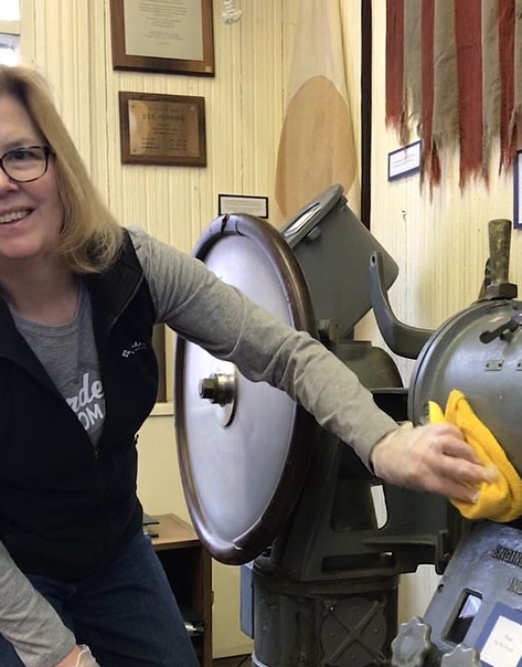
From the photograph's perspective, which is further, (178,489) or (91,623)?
(178,489)

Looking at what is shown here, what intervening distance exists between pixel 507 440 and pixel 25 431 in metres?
0.69

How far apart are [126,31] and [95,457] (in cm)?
186

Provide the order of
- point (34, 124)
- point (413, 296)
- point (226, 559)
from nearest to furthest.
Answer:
point (34, 124) → point (226, 559) → point (413, 296)

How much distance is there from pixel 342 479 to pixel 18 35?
1.93 meters

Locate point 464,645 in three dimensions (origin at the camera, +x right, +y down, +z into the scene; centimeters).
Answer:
(24, 37, 105)

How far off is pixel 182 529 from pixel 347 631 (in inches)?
39.2

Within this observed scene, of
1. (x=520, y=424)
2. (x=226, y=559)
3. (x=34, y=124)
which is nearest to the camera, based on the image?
(x=520, y=424)

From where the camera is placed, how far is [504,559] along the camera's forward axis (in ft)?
3.64

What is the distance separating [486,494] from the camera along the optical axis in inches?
41.1

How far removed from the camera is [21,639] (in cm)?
128

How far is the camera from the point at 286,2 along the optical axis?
299cm

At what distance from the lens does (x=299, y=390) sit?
1.35 m

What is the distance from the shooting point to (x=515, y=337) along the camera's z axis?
1118 mm

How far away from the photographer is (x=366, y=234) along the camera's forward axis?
1.83 m

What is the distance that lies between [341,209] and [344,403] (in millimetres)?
640

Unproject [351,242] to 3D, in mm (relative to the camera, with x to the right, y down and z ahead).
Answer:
(184, -184, 1811)

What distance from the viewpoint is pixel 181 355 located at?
2.03 m

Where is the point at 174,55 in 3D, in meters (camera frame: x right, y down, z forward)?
(-0.27, -0.89, 2.89)

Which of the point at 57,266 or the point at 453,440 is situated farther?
the point at 57,266

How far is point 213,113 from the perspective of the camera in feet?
9.69

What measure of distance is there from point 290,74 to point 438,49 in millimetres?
983

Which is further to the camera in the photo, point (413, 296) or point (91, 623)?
point (413, 296)
